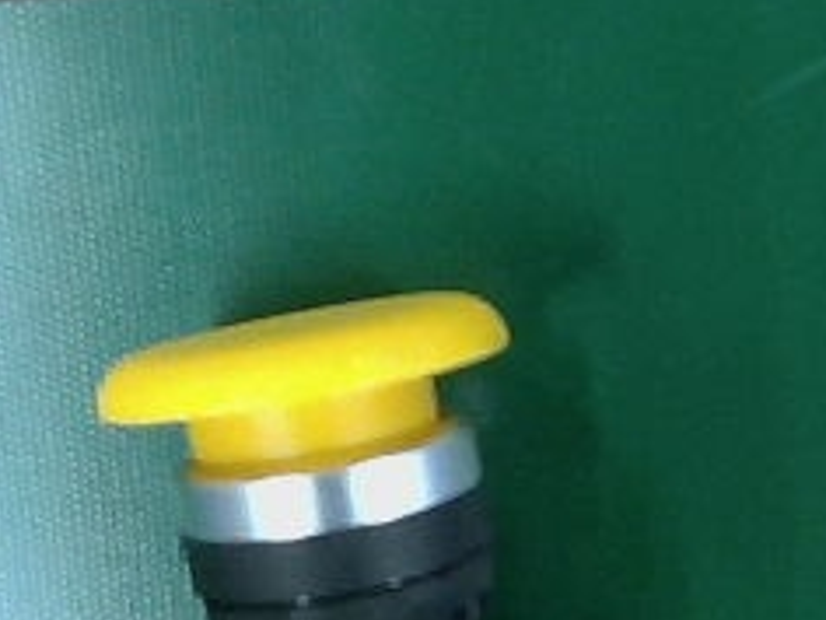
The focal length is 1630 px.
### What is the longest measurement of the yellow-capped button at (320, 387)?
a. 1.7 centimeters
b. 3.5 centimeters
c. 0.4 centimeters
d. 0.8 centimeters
b

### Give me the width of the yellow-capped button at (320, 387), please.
1.5 centimeters.

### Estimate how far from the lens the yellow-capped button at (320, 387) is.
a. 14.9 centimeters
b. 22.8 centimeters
a

